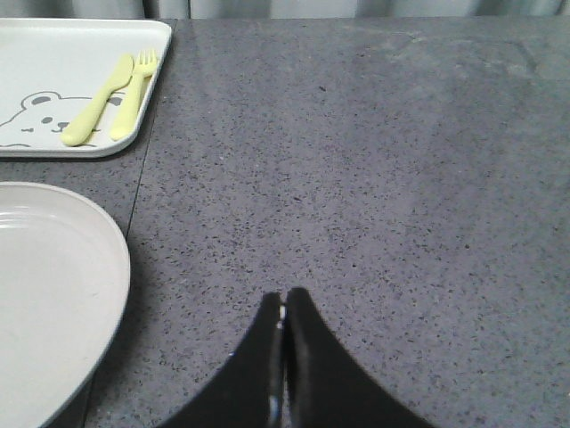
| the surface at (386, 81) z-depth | 48.4 cm |
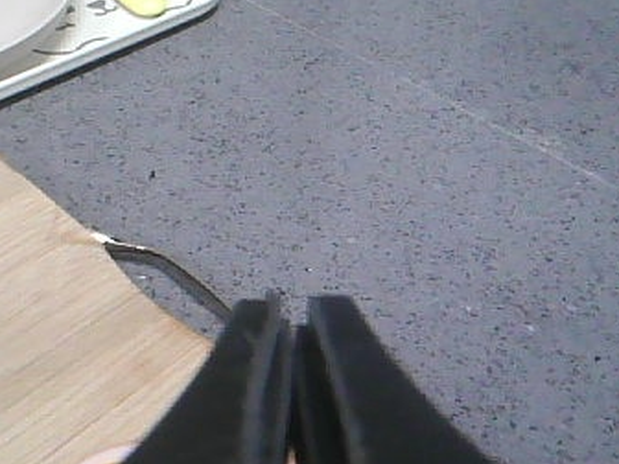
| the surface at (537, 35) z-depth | 54.5 cm |
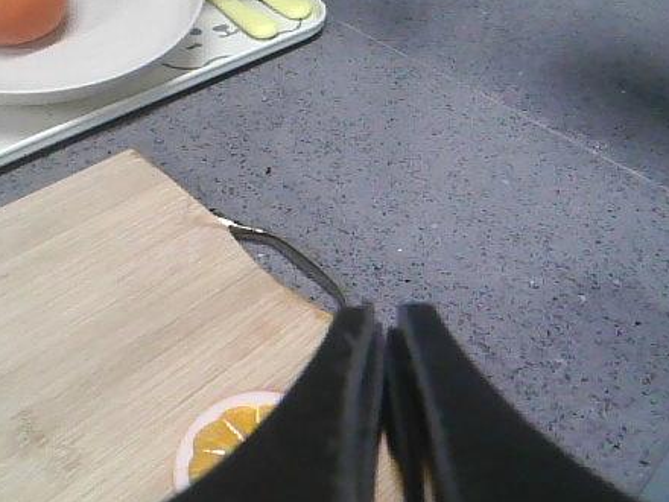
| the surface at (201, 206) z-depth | 37.7 cm |
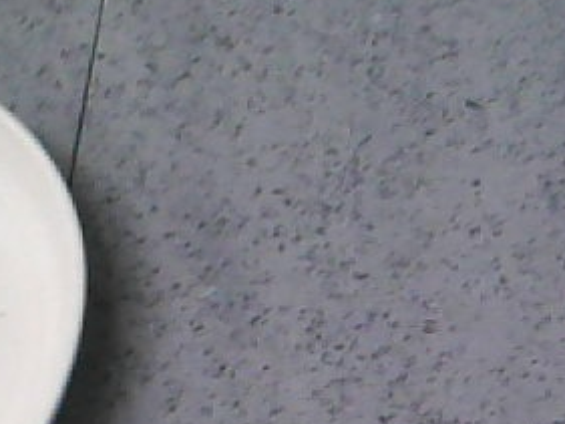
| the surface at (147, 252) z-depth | 28.5 cm |
